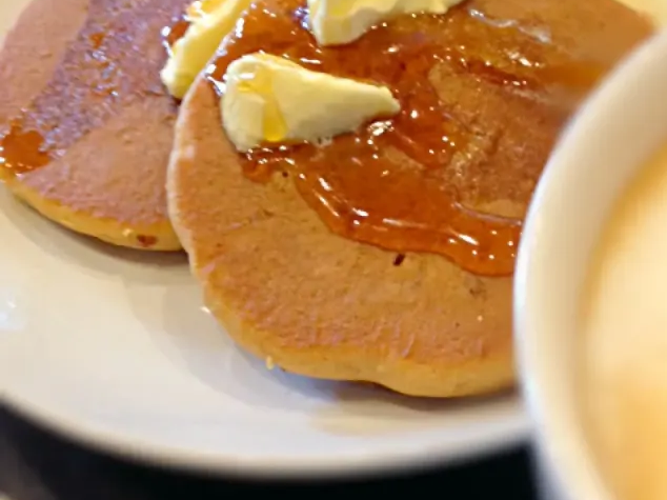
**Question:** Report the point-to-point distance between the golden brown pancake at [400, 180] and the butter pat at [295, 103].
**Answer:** 27 mm

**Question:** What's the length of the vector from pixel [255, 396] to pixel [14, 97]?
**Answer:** 103 mm

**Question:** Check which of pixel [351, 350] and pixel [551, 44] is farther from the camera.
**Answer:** Pixel [551, 44]

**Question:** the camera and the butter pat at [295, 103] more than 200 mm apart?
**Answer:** Yes

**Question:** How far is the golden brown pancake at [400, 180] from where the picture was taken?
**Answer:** 350 mm

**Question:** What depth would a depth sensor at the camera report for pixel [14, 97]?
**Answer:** 385 mm

